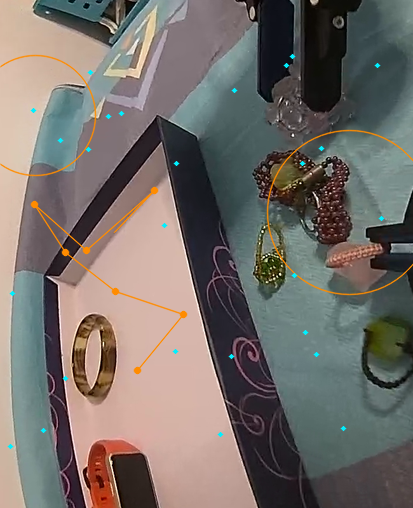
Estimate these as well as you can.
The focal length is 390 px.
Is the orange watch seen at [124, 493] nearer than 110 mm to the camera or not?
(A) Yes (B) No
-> (B) No
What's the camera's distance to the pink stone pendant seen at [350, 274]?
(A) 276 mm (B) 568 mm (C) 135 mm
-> (C) 135 mm
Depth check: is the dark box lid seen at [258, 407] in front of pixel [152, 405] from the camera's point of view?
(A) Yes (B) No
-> (A) Yes
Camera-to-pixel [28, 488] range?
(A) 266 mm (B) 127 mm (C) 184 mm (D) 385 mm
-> (A) 266 mm
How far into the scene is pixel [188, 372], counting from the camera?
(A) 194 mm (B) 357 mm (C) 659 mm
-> (A) 194 mm
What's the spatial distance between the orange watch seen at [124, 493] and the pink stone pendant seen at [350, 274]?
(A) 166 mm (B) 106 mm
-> (A) 166 mm
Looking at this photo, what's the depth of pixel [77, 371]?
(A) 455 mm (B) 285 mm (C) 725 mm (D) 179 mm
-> (B) 285 mm
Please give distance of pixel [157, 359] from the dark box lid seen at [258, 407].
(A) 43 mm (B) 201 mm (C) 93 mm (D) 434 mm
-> (C) 93 mm
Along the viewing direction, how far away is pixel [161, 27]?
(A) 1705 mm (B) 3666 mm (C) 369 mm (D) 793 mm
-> (C) 369 mm
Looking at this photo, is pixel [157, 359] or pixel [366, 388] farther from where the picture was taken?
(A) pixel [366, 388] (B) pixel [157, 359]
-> (B) pixel [157, 359]
